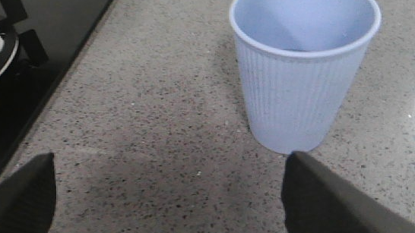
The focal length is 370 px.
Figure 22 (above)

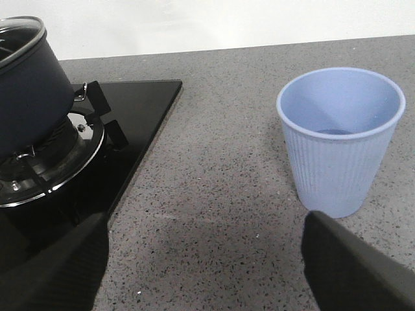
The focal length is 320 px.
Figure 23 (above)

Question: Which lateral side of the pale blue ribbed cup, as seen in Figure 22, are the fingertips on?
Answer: left

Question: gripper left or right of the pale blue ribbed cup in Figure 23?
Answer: left

